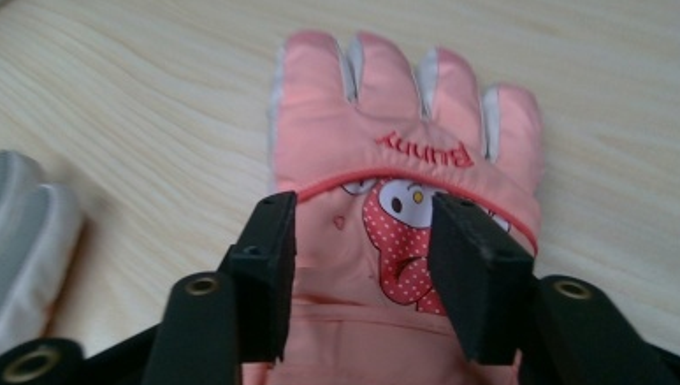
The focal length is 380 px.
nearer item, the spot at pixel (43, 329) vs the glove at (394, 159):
The glove at (394, 159).
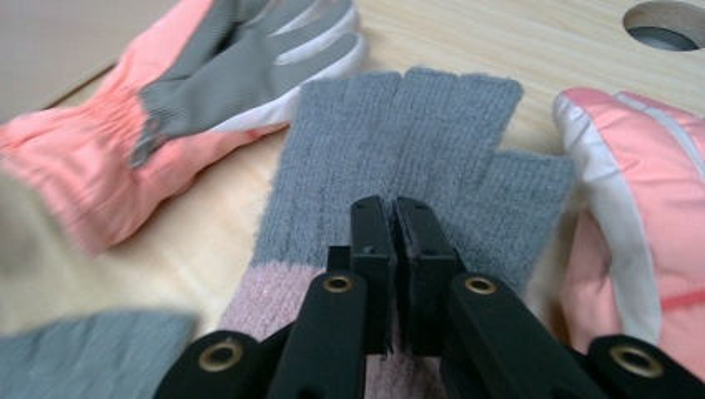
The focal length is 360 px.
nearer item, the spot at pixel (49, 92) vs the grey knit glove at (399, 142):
The grey knit glove at (399, 142).
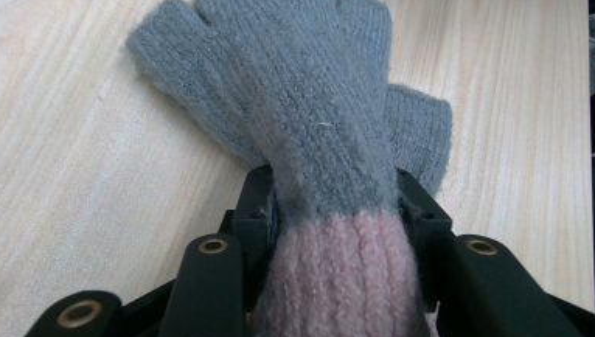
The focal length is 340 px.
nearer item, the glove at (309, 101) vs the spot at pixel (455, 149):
The glove at (309, 101).
